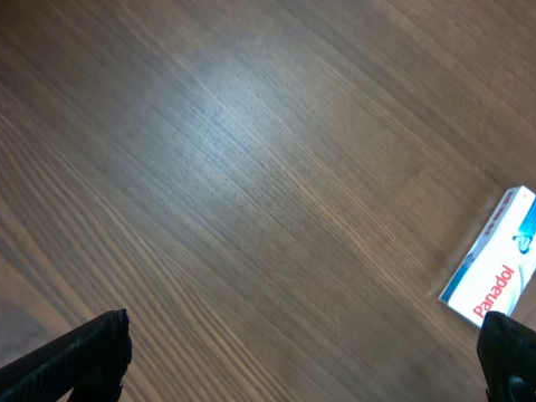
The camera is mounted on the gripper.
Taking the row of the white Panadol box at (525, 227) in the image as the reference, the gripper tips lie below it.
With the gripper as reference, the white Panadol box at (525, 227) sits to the right.
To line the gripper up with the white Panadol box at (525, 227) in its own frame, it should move 0.183 m to the right and 0.079 m down.
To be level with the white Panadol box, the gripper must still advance 0.190 m.
